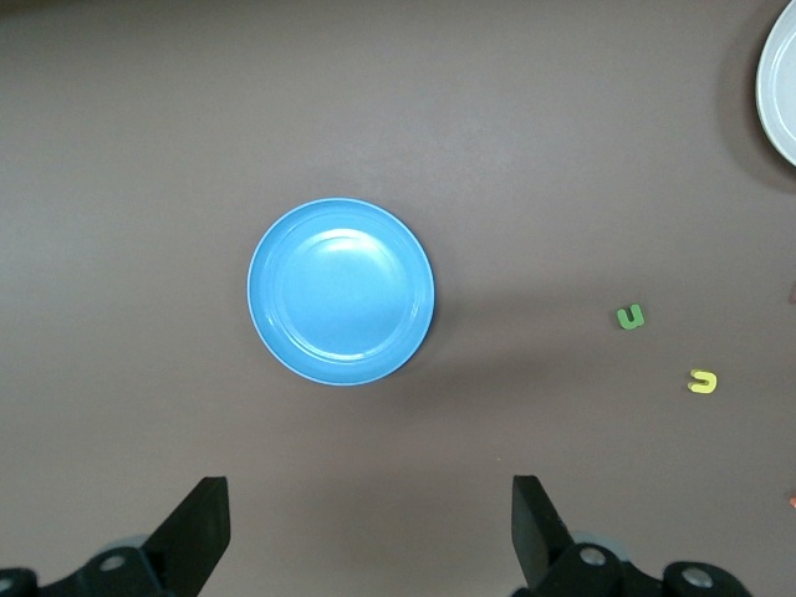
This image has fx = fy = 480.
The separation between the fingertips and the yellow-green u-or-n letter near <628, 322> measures 42 cm.
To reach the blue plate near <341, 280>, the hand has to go left.
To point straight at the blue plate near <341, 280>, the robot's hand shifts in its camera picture up.
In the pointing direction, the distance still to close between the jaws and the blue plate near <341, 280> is 36 cm.
